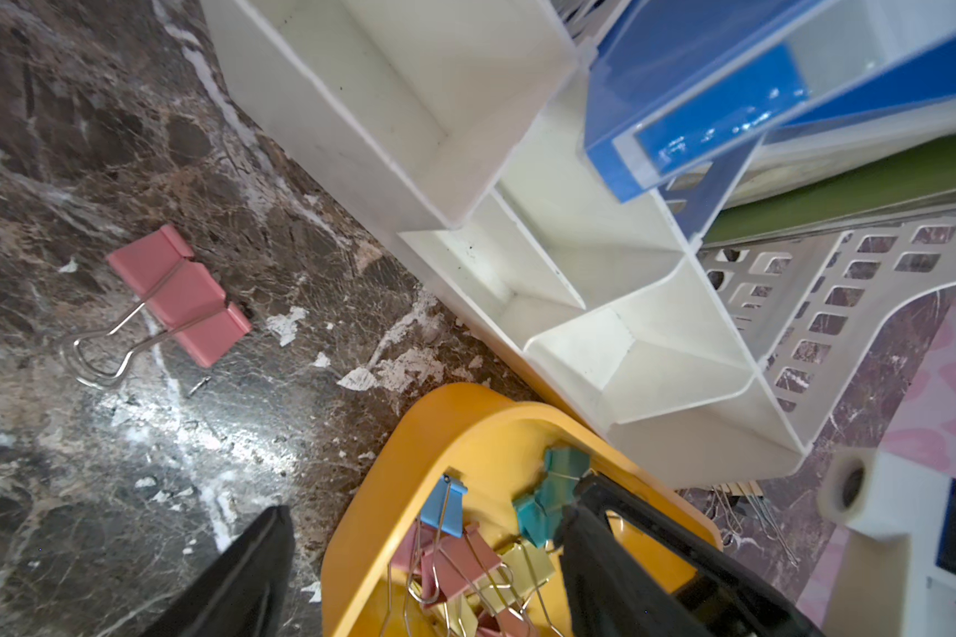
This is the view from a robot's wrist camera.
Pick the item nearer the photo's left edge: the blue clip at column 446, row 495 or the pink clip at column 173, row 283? the pink clip
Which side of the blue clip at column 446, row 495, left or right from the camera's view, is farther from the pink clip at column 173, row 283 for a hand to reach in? right
